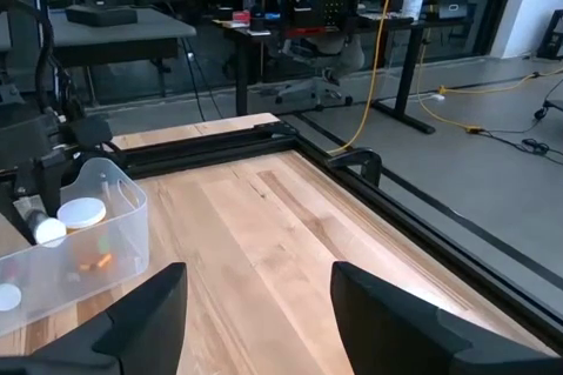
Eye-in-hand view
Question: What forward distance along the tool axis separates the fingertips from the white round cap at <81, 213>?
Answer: approx. 9.6 in

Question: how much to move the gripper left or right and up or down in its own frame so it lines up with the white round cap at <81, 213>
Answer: 6.0 in to the left / 2.9 in down

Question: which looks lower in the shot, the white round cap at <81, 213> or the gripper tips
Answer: the gripper tips

